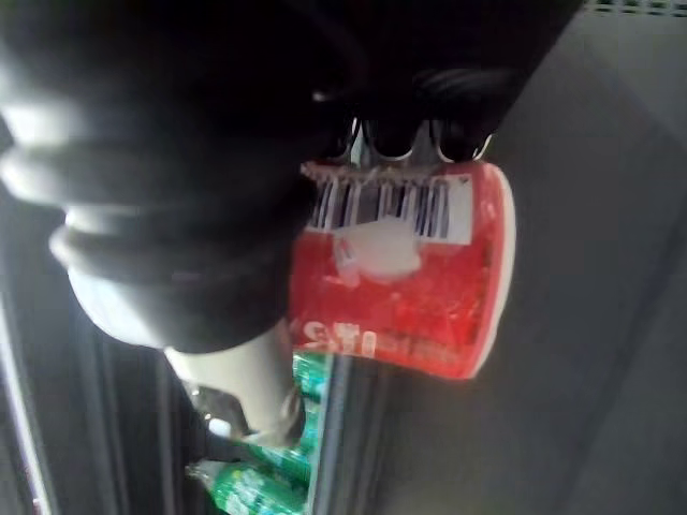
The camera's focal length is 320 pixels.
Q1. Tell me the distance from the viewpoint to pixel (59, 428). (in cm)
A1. Approximately 43.2 cm

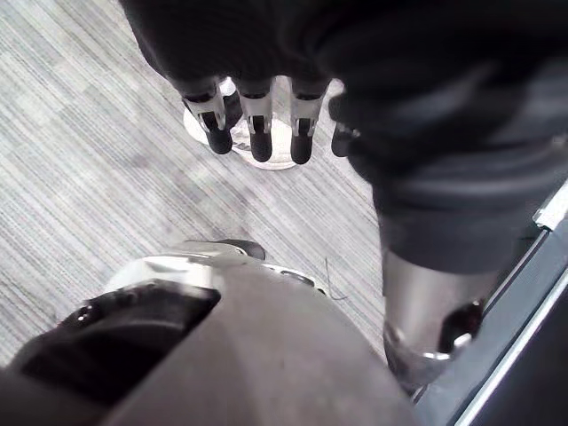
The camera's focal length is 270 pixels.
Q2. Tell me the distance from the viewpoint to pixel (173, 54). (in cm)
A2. Approximately 8.2 cm

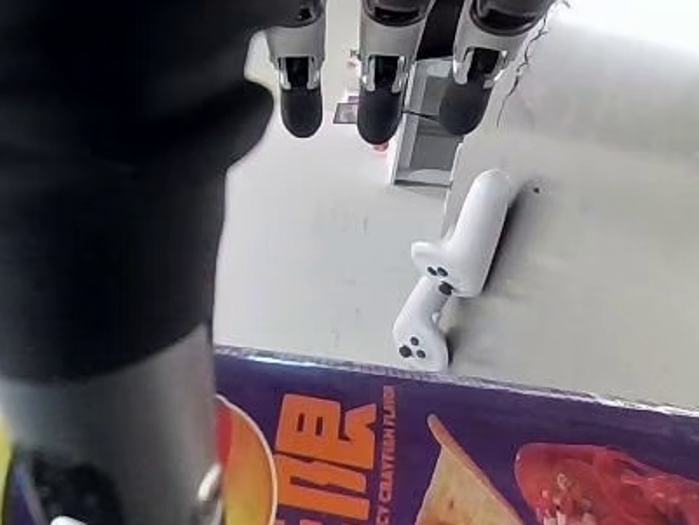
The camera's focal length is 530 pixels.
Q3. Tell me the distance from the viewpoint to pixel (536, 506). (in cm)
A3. Approximately 13.6 cm

